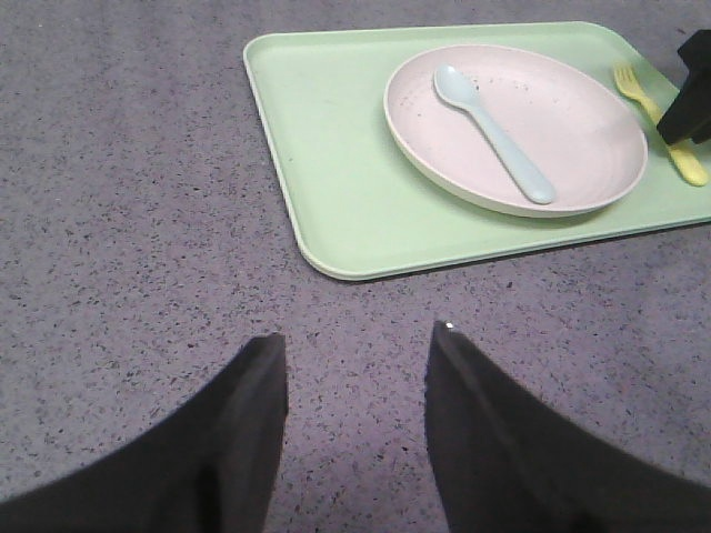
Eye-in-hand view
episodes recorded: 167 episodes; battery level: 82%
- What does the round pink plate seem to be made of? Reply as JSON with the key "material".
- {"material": "plastic"}
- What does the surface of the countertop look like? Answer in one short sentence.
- It is dark grey with fine speckles all over.
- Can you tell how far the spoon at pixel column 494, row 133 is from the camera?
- Estimated at 0.419m.
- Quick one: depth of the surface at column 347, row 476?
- That's 0.258m.
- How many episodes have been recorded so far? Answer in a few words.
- 167 episodes
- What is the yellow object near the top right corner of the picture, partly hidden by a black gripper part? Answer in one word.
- Fork
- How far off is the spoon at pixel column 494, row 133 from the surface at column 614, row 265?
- Around 0.131m, point to point.
